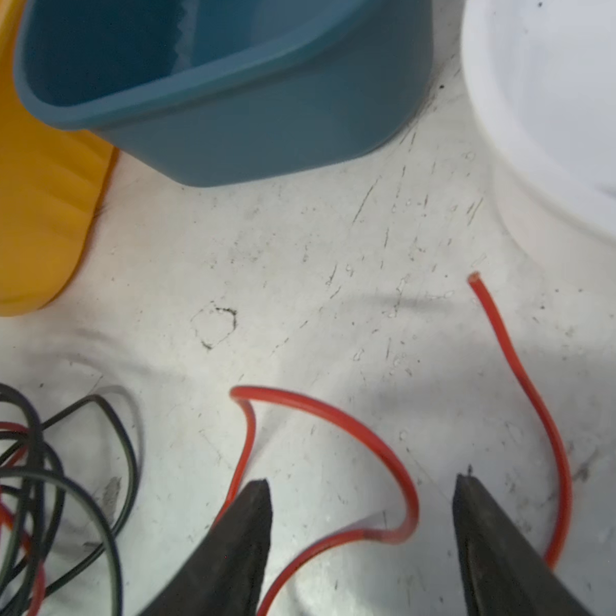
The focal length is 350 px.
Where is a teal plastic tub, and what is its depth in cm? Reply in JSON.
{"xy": [232, 91], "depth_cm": 10.1}
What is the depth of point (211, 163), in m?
0.143
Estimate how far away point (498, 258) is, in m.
0.124
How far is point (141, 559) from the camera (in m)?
0.141
